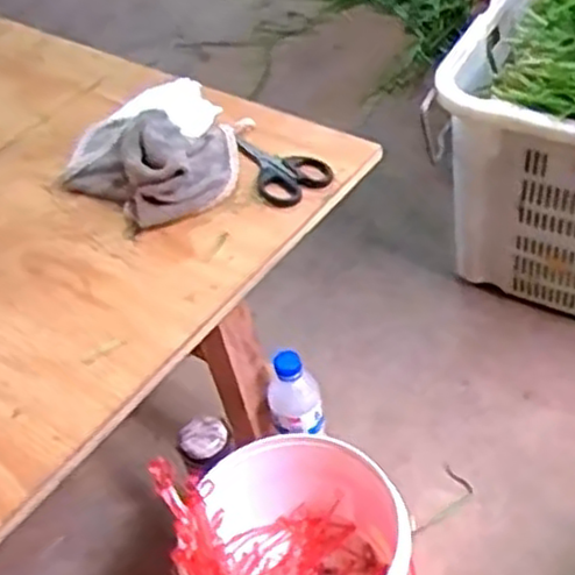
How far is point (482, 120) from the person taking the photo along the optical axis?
1057mm

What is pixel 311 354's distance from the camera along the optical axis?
1.214m

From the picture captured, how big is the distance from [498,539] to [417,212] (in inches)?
22.51

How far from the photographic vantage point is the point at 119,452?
1.143 metres

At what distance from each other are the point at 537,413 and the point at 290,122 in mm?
596

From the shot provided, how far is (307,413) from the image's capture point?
0.970m

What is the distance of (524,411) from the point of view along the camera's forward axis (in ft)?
3.732

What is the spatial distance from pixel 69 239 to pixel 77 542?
0.521 metres

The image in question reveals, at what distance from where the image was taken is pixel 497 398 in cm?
115.6

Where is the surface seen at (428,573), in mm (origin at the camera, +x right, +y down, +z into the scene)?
(172, 349, 981)

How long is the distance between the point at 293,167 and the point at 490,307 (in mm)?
696

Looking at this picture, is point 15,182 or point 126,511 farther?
point 126,511

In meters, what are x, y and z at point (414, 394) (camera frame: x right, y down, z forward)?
(0.187, 0.157, 1.196)

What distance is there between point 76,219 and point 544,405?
733 mm

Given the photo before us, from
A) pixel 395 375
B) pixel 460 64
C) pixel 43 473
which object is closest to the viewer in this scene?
pixel 43 473

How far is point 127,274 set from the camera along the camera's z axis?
0.641 m

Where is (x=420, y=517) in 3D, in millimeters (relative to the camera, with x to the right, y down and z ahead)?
(171, 294, 1034)

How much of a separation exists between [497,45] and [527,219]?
0.940ft

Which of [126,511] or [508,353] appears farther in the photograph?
[508,353]

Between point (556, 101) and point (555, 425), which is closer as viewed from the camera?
point (556, 101)

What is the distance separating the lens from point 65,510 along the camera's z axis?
107.3 centimetres

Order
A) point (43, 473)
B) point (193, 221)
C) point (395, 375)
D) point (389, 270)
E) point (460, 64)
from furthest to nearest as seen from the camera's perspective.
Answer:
point (389, 270) → point (395, 375) → point (460, 64) → point (193, 221) → point (43, 473)

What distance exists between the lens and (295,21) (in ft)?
6.617
